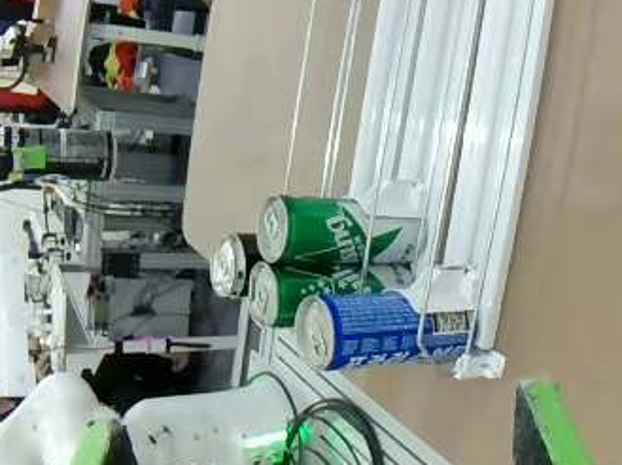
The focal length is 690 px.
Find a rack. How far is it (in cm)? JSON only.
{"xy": [441, 51], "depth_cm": 56.7}
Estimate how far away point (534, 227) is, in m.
0.49
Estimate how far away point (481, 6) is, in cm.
53.1
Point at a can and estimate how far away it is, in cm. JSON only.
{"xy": [345, 331], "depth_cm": 44.9}
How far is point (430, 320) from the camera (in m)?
0.49
